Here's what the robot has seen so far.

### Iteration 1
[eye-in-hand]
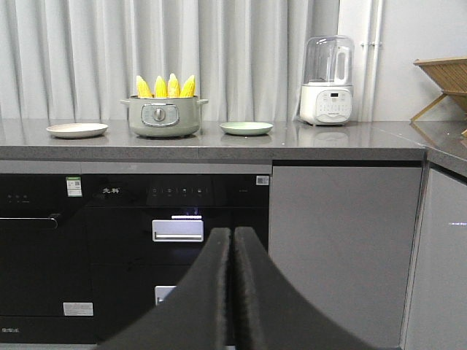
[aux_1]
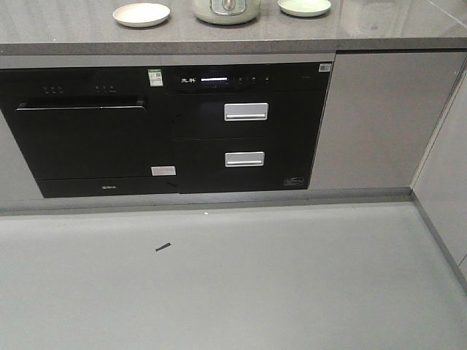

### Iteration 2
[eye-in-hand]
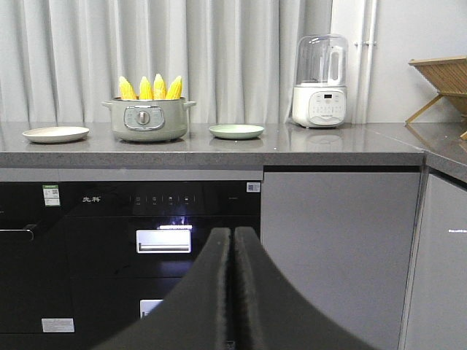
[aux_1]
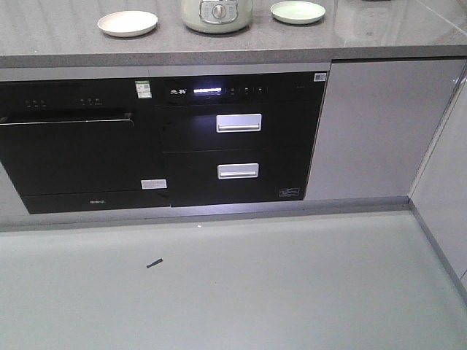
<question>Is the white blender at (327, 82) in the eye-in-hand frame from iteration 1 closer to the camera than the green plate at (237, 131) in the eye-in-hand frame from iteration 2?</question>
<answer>Nope.</answer>
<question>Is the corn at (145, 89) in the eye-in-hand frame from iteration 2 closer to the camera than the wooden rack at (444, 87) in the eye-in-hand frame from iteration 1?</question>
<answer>Yep.</answer>
